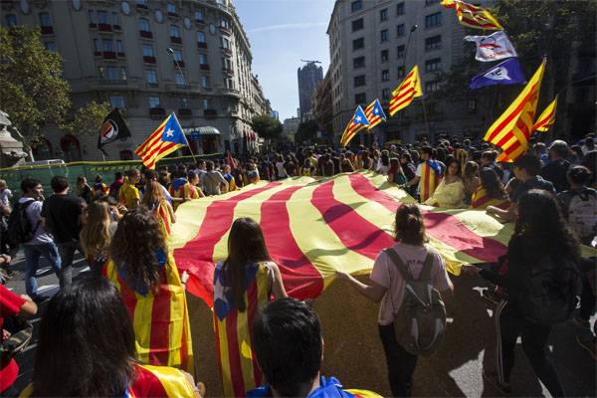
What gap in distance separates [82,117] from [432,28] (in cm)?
3759

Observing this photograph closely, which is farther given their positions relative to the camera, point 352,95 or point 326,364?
point 352,95

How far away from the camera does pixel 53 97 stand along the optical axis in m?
20.6

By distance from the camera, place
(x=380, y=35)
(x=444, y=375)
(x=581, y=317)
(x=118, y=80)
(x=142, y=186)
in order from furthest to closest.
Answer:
(x=380, y=35), (x=118, y=80), (x=142, y=186), (x=581, y=317), (x=444, y=375)

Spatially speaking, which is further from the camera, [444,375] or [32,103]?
[32,103]

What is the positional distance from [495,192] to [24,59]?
25929 millimetres

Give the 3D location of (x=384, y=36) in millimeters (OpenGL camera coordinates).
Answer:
(11269, 21300, -39656)

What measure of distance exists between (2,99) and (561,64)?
143 ft

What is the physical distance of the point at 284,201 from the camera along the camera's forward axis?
4.97m

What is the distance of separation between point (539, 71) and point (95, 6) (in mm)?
39527

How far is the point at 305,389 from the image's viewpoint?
1.15 metres

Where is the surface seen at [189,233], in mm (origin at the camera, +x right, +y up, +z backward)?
(-1436, -452, -3992)

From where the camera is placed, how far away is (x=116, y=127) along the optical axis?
7242mm

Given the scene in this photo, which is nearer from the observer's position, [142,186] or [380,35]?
[142,186]

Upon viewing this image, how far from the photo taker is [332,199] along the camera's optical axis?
4812 millimetres

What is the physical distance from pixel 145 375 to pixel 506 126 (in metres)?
4.99

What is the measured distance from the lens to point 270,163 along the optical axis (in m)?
11.7

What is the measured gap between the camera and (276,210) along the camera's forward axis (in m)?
4.56

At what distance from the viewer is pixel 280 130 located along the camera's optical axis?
56.5 metres

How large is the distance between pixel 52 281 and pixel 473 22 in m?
11.0

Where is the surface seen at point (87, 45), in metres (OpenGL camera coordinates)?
(-21.36, 15.53, -30.59)

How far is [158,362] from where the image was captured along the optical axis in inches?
92.7

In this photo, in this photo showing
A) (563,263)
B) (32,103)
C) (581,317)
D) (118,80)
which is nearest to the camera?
(563,263)
